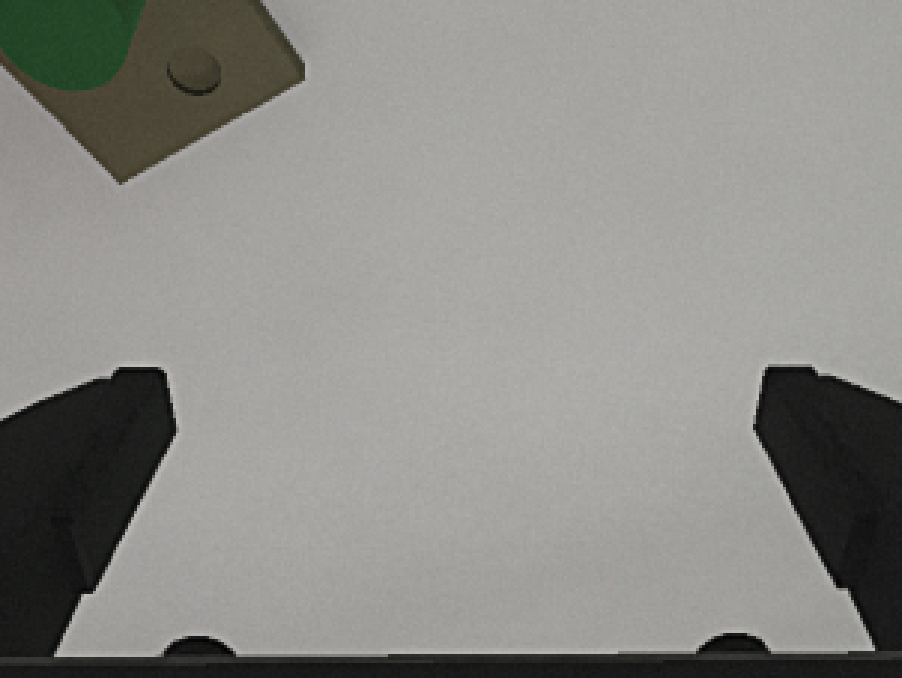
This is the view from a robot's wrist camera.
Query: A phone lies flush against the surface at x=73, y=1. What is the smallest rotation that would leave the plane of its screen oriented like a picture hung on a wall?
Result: 90 degrees
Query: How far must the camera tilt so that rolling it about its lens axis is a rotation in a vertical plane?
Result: 47 degrees
